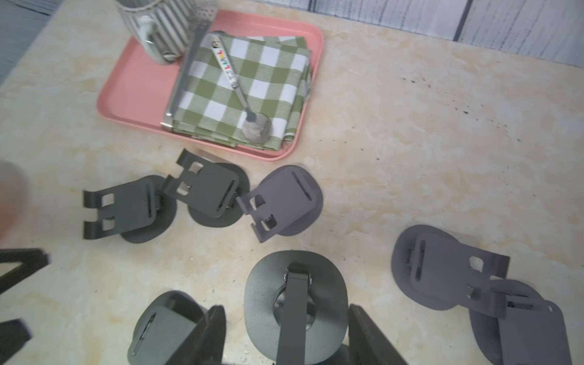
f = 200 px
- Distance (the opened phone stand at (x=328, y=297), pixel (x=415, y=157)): 20.9 cm
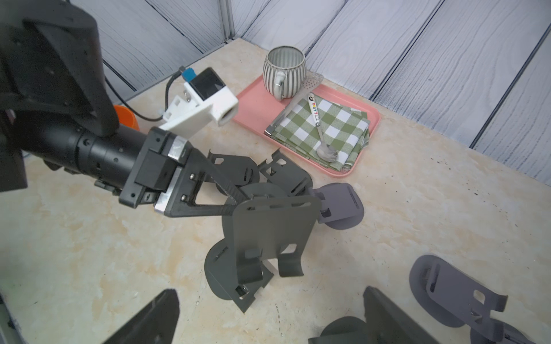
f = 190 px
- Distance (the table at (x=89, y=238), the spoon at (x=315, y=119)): 44.1 cm
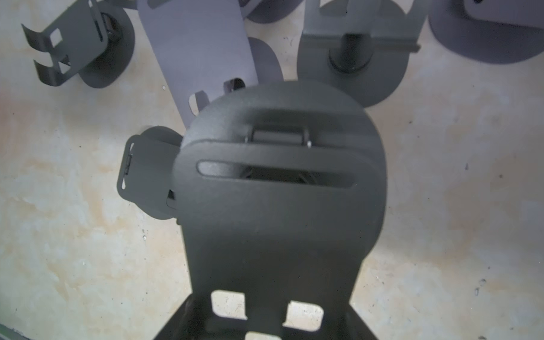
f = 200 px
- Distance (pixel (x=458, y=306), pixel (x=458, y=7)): 19.4 cm
